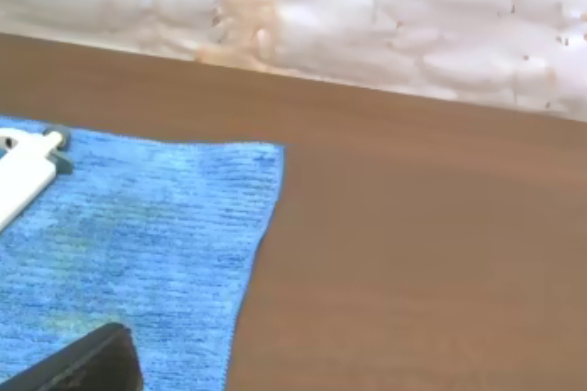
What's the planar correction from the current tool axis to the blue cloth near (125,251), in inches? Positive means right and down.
(-6.5, 5.2)
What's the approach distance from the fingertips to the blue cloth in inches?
7.7
